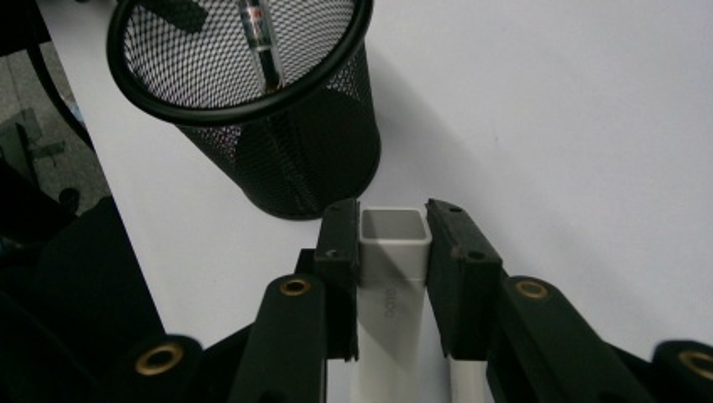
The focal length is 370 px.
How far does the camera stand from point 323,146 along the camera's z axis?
0.146 m

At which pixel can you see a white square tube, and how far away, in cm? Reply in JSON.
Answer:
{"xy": [389, 277], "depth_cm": 9.8}

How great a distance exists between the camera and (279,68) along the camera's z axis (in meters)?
0.152

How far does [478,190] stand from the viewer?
0.615 feet

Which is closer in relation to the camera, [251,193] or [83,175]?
[251,193]

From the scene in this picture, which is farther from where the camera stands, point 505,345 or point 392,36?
point 392,36

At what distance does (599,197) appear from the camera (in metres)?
0.178

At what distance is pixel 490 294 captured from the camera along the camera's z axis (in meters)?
0.073

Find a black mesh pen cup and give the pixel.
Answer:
[253, 101]

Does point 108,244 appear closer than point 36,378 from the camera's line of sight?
No

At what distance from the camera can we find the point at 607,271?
16.6cm

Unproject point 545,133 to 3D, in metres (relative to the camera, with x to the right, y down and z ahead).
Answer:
(0.102, -0.037, 0.194)

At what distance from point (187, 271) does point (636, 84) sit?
262 mm

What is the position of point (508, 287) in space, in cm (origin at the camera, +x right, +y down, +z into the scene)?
(3.0, 1.6, 7.0)

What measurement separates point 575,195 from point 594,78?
75 mm

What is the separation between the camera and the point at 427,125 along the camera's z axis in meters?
0.205

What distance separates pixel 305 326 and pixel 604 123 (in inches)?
7.99

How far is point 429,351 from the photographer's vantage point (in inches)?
6.38

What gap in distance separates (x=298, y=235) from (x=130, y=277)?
182mm
